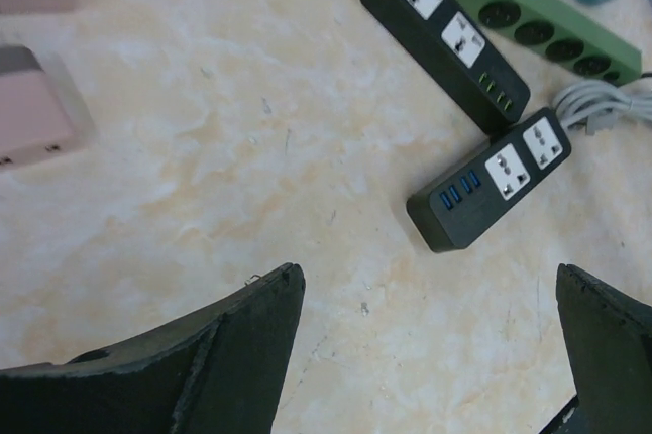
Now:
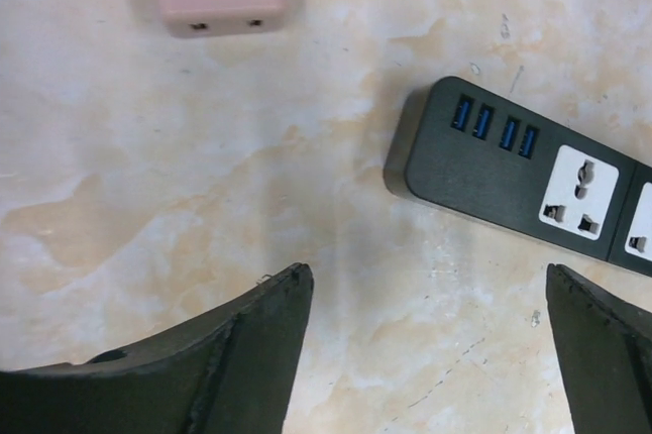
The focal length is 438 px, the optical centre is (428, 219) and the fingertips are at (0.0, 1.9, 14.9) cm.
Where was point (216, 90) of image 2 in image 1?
[33, 205]
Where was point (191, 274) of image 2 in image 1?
[45, 355]
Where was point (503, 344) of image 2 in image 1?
[344, 336]
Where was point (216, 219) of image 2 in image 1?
[58, 305]
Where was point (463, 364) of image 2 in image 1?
[315, 361]
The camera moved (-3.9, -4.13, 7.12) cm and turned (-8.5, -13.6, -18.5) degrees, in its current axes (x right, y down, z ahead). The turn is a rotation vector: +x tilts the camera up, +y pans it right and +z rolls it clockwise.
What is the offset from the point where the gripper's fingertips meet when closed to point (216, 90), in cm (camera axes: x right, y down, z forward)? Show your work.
Match in image 1: (33, 205)
Lens distortion: small
With the camera's turn undone = (33, 205) rotated by (8.5, 13.6, 18.5) degrees = (210, 52)
Disparity in y = 52 − 90 = -38 px
Pixels from centre = 52 − 219 = -167 px
Depth = (focal length × move down − pixels from centre × move ahead) / disparity = (438 × (-4.13) − (-167) × 7.12) / (-38) = (-1808.94 − (-1189.04)) / (-38) = -619.9 / (-38) = 16.3 cm
Right of the camera = (x − centre x) × depth / focal length = (216 − 428) × 16.3 / 438 = -7.9 cm
Down from the camera = (y − centre y) × depth / focal length = (90 − 219) × 16.3 / 438 = -4.8 cm
Offset = (right, down, depth) − fingertips = (-7.9, -4.8, 16.3) − (0.0, 1.9, 14.9) = (-7.9, -6.7, 1.4) cm
If I closed now, would that point be between the fingertips? no
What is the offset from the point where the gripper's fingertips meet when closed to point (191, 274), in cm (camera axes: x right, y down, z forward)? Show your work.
Match in image 1: (45, 355)
Lens distortion: small
With the camera's turn undone = (45, 355) rotated by (8.5, 13.6, 18.5) degrees = (193, 181)
Disparity in y = 181 − 274 = -93 px
Pixels from centre = 181 − 219 = -38 px
Depth = (focal length × move down − pixels from centre × move ahead) / disparity = (438 × (-4.13) − (-38) × 7.12) / (-93) = (-1808.94 − (-270.56)) / (-93) = -1538.38 / (-93) = 16.5 cm
Right of the camera = (x − centre x) × depth / focal length = (191 − 428) × 16.5 / 438 = -8.9 cm
Down from the camera = (y − centre y) × depth / focal length = (274 − 219) × 16.5 / 438 = 2.1 cm
Offset = (right, down, depth) − fingertips = (-8.9, 2.1, 16.5) − (0.0, 1.9, 14.9) = (-8.9, 0.2, 1.6) cm
If I closed now, would that point be between the fingertips? no
